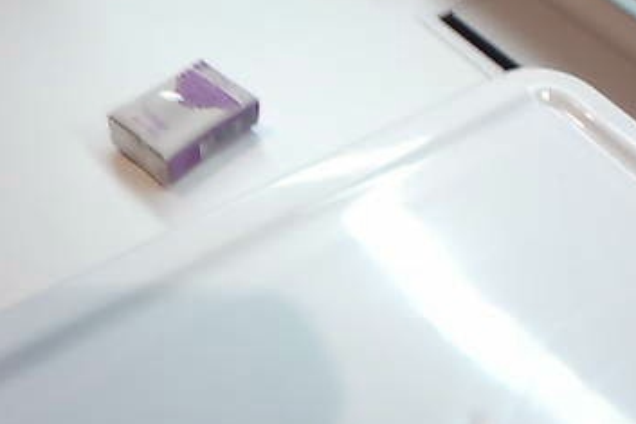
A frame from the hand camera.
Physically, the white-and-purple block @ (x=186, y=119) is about 0.08 metres in length.
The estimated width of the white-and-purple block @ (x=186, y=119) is 0.05 metres.
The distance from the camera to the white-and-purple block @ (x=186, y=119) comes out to 0.49 metres.
